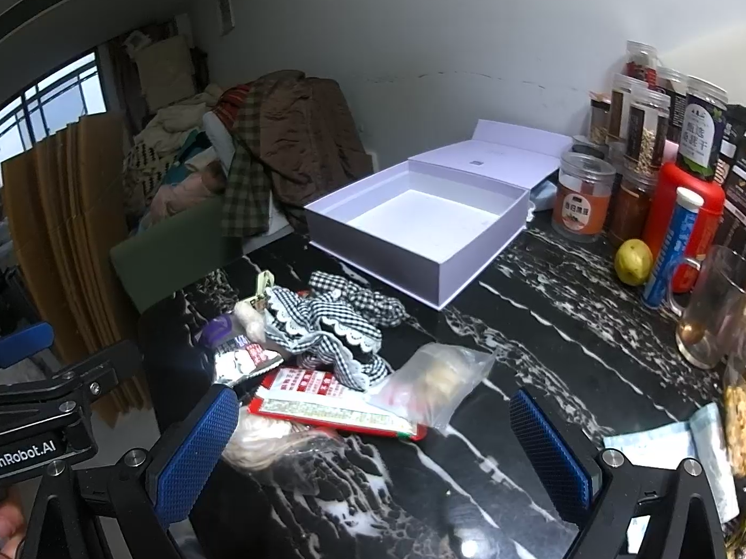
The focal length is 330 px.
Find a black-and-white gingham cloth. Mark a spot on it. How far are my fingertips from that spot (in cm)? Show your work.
Where the fingertips would meet: pixel (378, 380), depth ≈ 12.9 cm
Black-and-white gingham cloth: pixel (379, 308), depth ≈ 30.4 cm
Forward = object depth − fingertip depth = 30.4 − 12.9 = 17.5 cm
Right of the fingertips ≈ 0.3 cm
Down from the fingertips ≈ -1.9 cm
Distance = √(forward² + right² + down²) = √(17.5² + 0.3² + (-1.9)²) = 17.6 cm
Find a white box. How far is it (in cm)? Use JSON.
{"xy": [423, 224], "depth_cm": 46.3}
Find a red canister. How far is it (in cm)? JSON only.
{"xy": [655, 231], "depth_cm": 29.4}
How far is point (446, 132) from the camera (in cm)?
77.8
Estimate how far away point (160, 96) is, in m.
2.081
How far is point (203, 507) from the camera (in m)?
0.188
